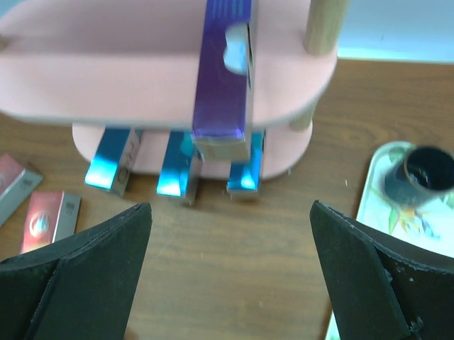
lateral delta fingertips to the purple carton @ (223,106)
Left 0.006 m.
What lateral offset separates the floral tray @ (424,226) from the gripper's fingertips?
Right 0.268 m.
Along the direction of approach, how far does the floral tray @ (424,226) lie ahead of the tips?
About 0.108 m.
